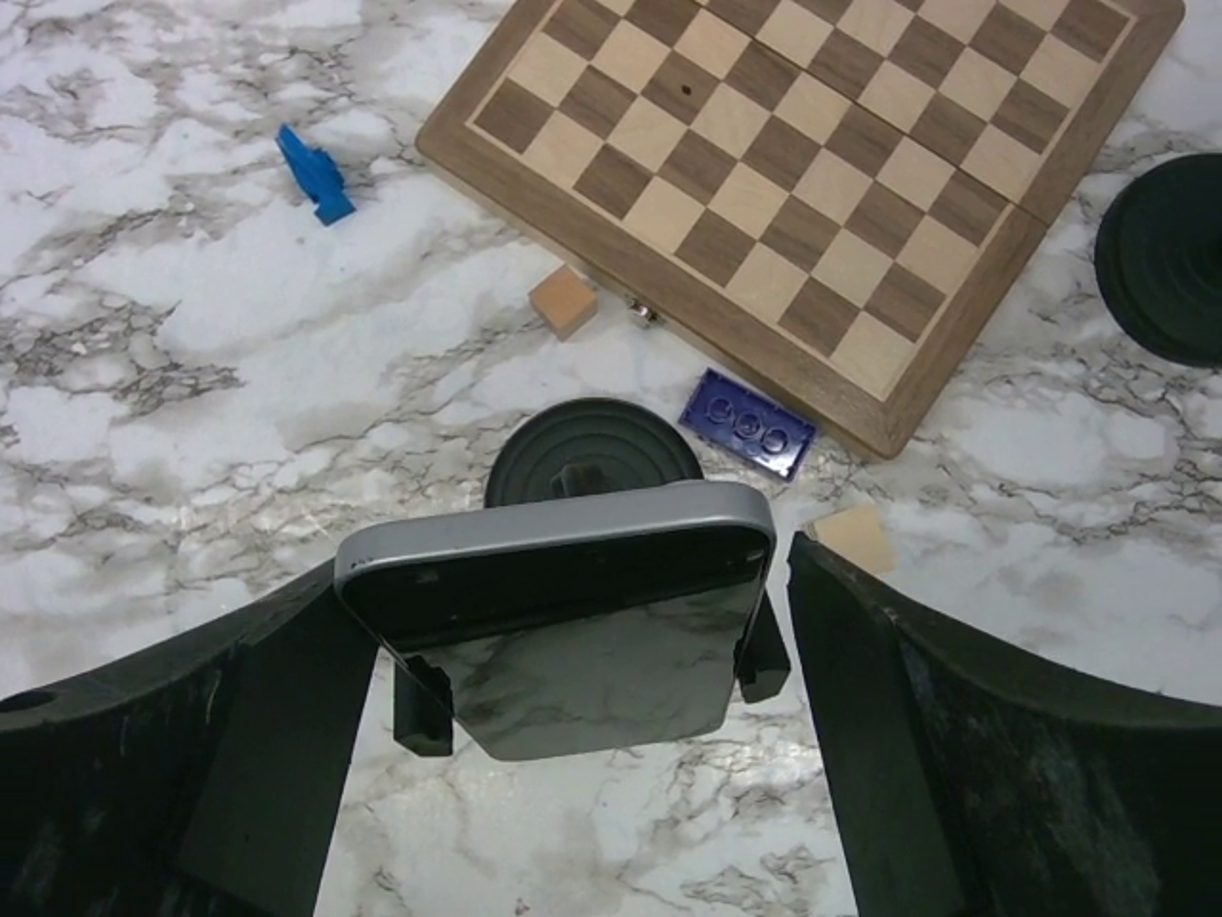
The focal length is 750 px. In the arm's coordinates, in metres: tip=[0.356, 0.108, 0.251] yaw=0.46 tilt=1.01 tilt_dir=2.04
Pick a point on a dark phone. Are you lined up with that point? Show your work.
Dark phone: at (564, 612)
Going straight down, the gripper lands at: (585, 561)
Error right in the picture ≈ -0.003 m
Error up in the picture ≈ -0.009 m
Picture right, in the arm's axes = (cos(yaw), sin(yaw)) = (cos(0.46), sin(0.46)) = (0.896, 0.444)
Picture up, in the arm's axes = (-sin(yaw), cos(yaw)) = (-0.444, 0.896)
Move = error right × picture right + error up × picture up = -0.003 × (0.896, 0.444) + (-0.009) × (-0.444, 0.896) = (0.001, -0.009) m
Target = tip + move = (0.356, 0.108) + (0.001, -0.009) = (0.357, 0.099) m
Length of the move = √(0.001² + (-0.009)²) = 0.009 m
Lined up (within 0.02 m)? 0.009 < 0.02, so yes
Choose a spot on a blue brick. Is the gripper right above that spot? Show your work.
Blue brick: at (753, 423)
Going straight down, the gripper lands at: (585, 561)
Error right in the picture ≈ 0.072 m
Error up in the picture ≈ 0.069 m
Picture right, in the arm's axes = (cos(yaw), sin(yaw)) = (cos(0.46), sin(0.46)) = (0.896, 0.444)
Picture up, in the arm's axes = (-sin(yaw), cos(yaw)) = (-0.444, 0.896)
Move = error right × picture right + error up × picture up = 0.072 × (0.896, 0.444) + 0.069 × (-0.444, 0.896) = (0.034, 0.094) m
Target = tip + move = (0.356, 0.108) + (0.034, 0.094) = (0.390, 0.202) m
Length of the move = √(0.034² + 0.094²) = 0.100 m
Lined up (within 0.02 m)? 0.100 ≥ 0.02, so no
